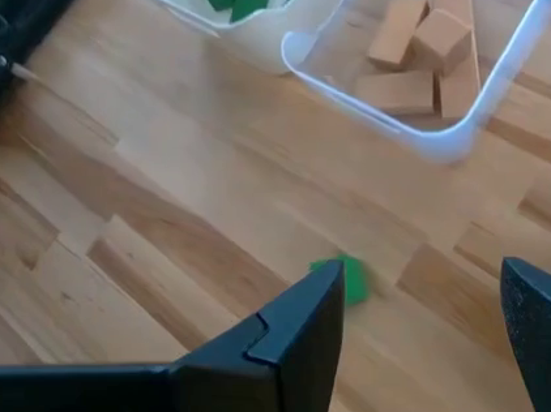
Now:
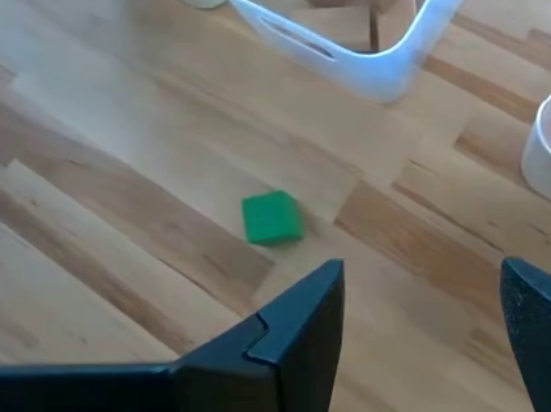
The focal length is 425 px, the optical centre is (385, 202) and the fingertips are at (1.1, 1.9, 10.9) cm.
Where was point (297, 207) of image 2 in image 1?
[363, 270]
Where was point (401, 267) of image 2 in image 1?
[462, 334]
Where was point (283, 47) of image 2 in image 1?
[350, 114]
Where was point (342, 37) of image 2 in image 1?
[406, 103]
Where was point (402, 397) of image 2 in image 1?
out of view
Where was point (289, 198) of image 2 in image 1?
[354, 262]
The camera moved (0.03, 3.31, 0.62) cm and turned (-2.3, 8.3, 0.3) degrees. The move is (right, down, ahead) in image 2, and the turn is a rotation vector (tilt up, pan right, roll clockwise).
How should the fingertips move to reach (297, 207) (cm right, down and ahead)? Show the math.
Match in image 1: (363, 270)
Lens distortion: small
With the camera's turn undone = (363, 270) rotated by (2.3, -8.3, -0.3) degrees = (301, 254)
Shift in y = 254 - 207 = 47 px
Pixels from centre = 254 - 202 = 52 px
Depth = (focal length · move down - pixels from centre · move ahead) / shift = (425 · 3.31 - 52 · 0.62) / 47 = (1406.75 - 32.24) / 47 = 1374.51 / 47 = 29.2 cm
Right of the camera = (x - centre x) · depth / focal length = (297 - 385) · 29.2 / 425 = -6.0 cm
Down from the camera = (y - centre y) · depth / focal length = (207 - 202) · 29.2 / 425 = 0.3 cm
Offset = (right, down, depth) - fingertips = (-6.0, 0.3, 29.2) - (1.1, 1.9, 10.9) = (-7.1, -1.6, 18.3) cm
Between the fingers? no
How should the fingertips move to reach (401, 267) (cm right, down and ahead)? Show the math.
Match in image 1: (462, 334)
Lens distortion: small
With the camera's turn undone = (462, 334) rotated by (2.3, -8.3, -0.3) degrees = (400, 313)
Shift in y = 313 - 267 = 46 px
Pixels from centre = 313 - 202 = 111 px
Depth = (focal length · move down - pixels from centre · move ahead) / shift = (425 · 3.31 - 111 · 0.62) / 46 = (1406.75 - 68.82) / 46 = 1337.93 / 46 = 29.1 cm
Right of the camera = (x - centre x) · depth / focal length = (401 - 385) · 29.1 / 425 = 1.1 cm
Down from the camera = (y - centre y) · depth / focal length = (267 - 202) · 29.1 / 425 = 4.5 cm
Offset = (right, down, depth) - fingertips = (1.1, 4.5, 29.1) - (1.1, 1.9, 10.9) = (0.0, 2.6, 18.2) cm
Between the fingers? no
